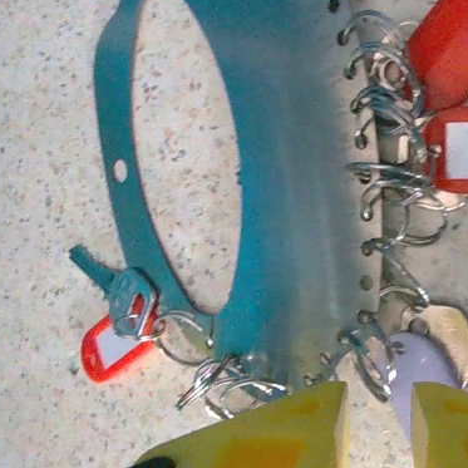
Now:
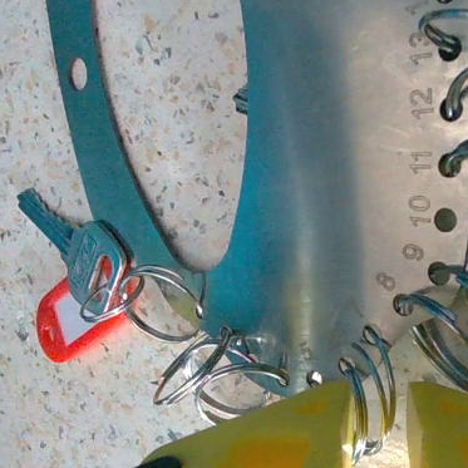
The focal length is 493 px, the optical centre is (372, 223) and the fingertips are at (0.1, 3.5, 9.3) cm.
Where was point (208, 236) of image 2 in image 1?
[216, 280]
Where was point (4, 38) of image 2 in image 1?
[59, 145]
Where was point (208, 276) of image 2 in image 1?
[216, 317]
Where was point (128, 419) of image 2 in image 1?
[161, 427]
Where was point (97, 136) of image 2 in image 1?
[132, 212]
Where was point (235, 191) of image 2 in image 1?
[234, 247]
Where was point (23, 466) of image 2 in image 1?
out of view
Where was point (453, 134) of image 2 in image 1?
[369, 229]
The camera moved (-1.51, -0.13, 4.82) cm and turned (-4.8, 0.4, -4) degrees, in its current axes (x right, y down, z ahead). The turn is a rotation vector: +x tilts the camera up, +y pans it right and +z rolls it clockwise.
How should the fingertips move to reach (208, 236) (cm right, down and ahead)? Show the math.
Same point in image 1: (216, 280)
Lens distortion: small
With the camera's turn undone = (216, 280) rotated by (4.8, -0.4, 4) degrees = (211, 227)
Disparity in y = 227 - 236 = -9 px, too small to triangulate
Depth by eye ≈ 12.2 cm
Right of the camera = (x - centre x) · depth / focal length = (208 - 372) · 12.2 / 493 = -4.1 cm
Down from the camera = (y - centre y) · depth / focal length = (236 - 223) · 12.2 / 493 = 0.3 cm
Offset = (right, down, depth) - fingertips = (-4.1, 0.3, 12.2) - (0.1, 3.5, 9.3) = (-4.2, -3.2, 2.9) cm
Between the fingers? no
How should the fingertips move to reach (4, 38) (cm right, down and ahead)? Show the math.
Same point in image 1: (59, 145)
Lens distortion: small
With the camera's turn undone = (59, 145) rotated by (4.8, -0.4, 4) degrees = (56, 79)
Disparity in x = 56 - 4 = 52 px
Pixels from centre = 56 - 372 = -316 px
Depth = (focal length · move right - pixels from centre · move ahead) / disparity = (493 · (-1.51) - (-316) · 4.82) / 52 = (-744.43 - (-1523.12)) / 52 = 778.69 / 52 = 15.0 cm
Right of the camera ≈ -11.4 cm
Down from the camera ≈ -5.7 cm
Offset = (right, down, depth) - fingertips = (-11.4, -5.7, 15.0) - (0.1, 3.5, 9.3) = (-11.5, -9.2, 5.7) cm
Between the fingers? no
